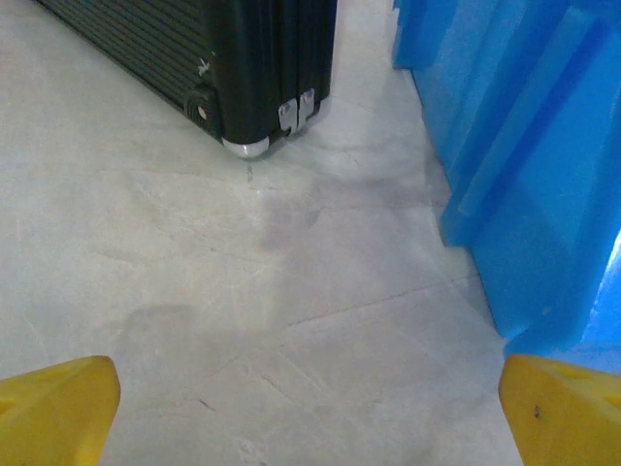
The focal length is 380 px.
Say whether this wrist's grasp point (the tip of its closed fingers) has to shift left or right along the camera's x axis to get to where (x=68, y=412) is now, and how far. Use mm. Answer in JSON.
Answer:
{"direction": "left", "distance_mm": 48}

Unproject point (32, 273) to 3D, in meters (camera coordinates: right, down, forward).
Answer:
(-0.113, 0.016, 0.157)

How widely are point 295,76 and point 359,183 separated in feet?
0.193

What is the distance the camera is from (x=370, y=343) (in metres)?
0.144

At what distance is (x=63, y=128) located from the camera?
20.8cm

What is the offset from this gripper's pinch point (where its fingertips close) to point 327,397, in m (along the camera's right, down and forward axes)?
(0.007, 0.022, 0.040)

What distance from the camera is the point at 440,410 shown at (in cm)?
13.1

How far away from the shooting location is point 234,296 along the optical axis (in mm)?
153

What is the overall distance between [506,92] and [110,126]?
0.638 ft

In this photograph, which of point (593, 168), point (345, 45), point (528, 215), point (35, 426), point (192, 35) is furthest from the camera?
point (345, 45)

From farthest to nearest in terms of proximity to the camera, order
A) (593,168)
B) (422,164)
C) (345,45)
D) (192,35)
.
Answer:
(345,45)
(422,164)
(192,35)
(593,168)

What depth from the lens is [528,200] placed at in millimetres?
117

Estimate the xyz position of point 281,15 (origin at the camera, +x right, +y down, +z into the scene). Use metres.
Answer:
(-0.008, -0.081, 0.139)

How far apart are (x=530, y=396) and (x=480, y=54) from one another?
0.401 feet

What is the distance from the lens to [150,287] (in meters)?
0.154

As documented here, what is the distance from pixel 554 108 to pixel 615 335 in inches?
2.32

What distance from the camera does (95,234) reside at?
16.9 cm

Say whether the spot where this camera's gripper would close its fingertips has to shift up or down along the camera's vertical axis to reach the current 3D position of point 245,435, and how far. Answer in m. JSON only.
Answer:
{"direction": "down", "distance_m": 0.031}

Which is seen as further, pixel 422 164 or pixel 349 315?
pixel 422 164

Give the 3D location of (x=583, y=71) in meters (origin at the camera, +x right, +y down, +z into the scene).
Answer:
(0.067, -0.039, 0.090)

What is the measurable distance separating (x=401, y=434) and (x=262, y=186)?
0.396 feet

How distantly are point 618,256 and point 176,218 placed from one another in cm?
15.8

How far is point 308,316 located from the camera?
0.149m

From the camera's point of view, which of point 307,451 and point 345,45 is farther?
point 345,45

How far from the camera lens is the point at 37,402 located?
68mm

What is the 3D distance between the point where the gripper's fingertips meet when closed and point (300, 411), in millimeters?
45

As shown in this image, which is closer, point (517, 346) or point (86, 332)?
point (517, 346)
